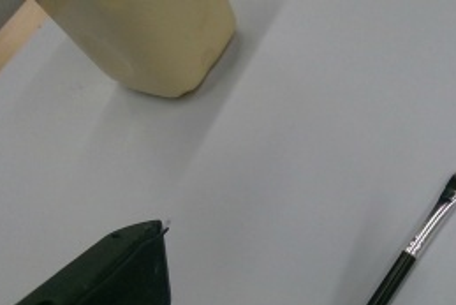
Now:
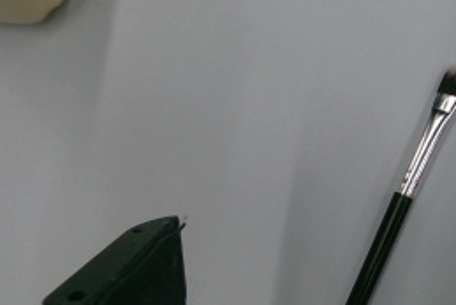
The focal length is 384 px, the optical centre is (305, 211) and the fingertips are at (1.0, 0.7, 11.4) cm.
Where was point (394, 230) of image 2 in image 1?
[397, 280]
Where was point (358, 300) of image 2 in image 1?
out of view
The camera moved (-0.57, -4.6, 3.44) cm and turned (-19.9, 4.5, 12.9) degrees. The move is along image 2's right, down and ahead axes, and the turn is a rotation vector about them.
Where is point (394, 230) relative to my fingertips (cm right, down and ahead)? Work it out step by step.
Match in image 1: (397, 280)
Lens distortion: small
Without the rotation = (397, 280) rotated by (19.9, -4.5, -12.9) degrees = (364, 127)
Shift in y = 127 - 230 = -103 px
Pixels from centre = 127 - 211 = -84 px
Depth = (focal length * move down - pixels from centre * move ahead) / shift = (384 * (-4.6) - (-84) * 3.44) / (-103) = (-1766.4 - (-288.96)) / (-103) = -1477.44 / (-103) = 14.3 cm
Right of the camera = (x - centre x) * depth / focal length = (394 - 305) * 14.3 / 384 = 3.3 cm
Down from the camera = (y - centre y) * depth / focal length = (230 - 211) * 14.3 / 384 = 0.7 cm
Offset = (right, down, depth) - fingertips = (3.3, 0.7, 14.3) - (1.0, 0.7, 11.4) = (2.3, 0.0, 2.9) cm
Between the fingers? no
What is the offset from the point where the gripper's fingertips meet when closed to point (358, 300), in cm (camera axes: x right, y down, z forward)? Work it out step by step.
Match in image 1: out of view, so can't triangulate
Depth ~ 14.7 cm
Right of the camera = (x - centre x) * depth / focal length = (358 - 305) * 14.7 / 384 = 2.0 cm
Down from the camera = (y - centre y) * depth / focal length = (300 - 211) * 14.7 / 384 = 3.4 cm
Offset = (right, down, depth) - fingertips = (2.0, 3.4, 14.7) - (1.0, 0.7, 11.4) = (1.0, 2.7, 3.3) cm
Between the fingers? no
